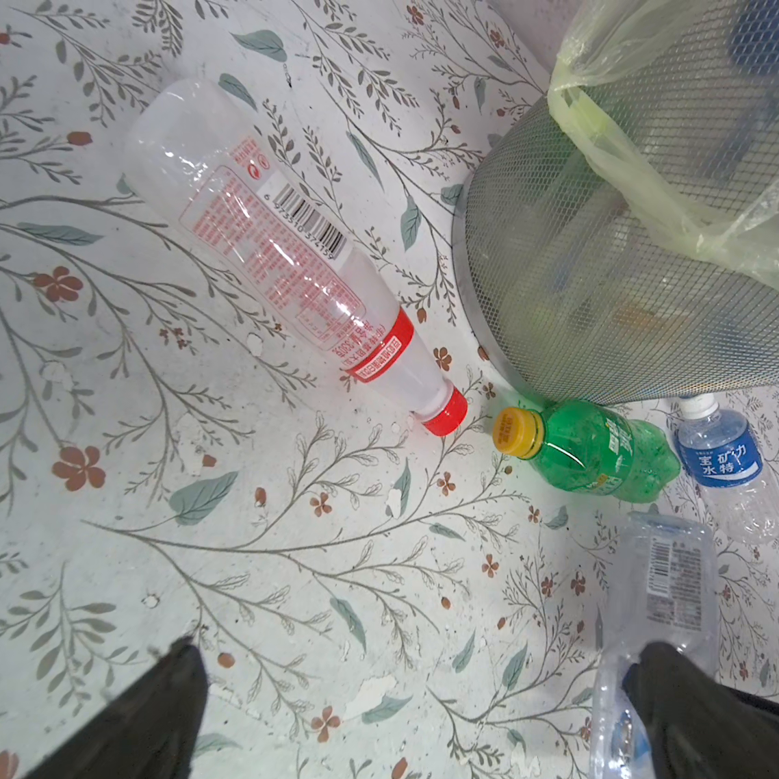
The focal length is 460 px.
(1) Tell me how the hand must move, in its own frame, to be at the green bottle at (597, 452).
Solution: You'd move 10.8 centimetres to the right, 7.5 centimetres down and 19.8 centimetres forward.
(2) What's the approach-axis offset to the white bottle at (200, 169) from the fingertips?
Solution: Roughly 13.9 centimetres.
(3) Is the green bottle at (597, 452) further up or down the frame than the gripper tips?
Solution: In the frame, the green bottle at (597, 452) appears further up.
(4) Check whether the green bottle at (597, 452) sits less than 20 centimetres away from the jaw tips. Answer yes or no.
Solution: No
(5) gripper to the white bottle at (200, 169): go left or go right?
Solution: Looks like left.
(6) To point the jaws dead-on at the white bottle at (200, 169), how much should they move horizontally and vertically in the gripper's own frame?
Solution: Aligning the claw with the white bottle at (200, 169) in the tool frame takes 9.2 centimetres to the left and 8.4 centimetres up.
